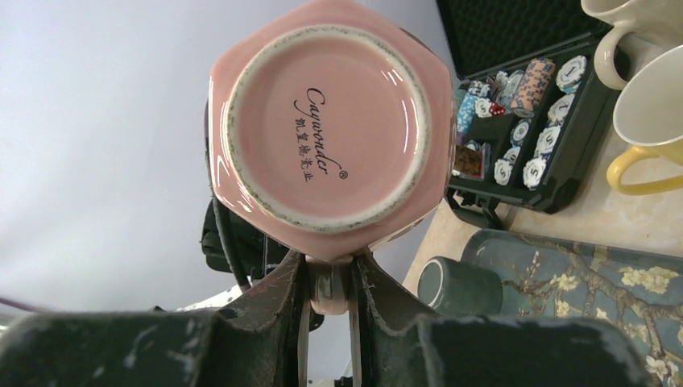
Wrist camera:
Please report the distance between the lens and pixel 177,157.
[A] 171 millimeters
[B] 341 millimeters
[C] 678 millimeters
C
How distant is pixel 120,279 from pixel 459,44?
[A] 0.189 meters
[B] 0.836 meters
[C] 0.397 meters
B
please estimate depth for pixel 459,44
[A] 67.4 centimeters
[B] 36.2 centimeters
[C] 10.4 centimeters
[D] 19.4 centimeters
A
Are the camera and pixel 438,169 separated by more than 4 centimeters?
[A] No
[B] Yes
B
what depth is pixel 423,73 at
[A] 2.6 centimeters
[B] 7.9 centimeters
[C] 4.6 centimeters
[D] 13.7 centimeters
B
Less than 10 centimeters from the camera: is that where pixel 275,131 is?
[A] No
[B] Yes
B
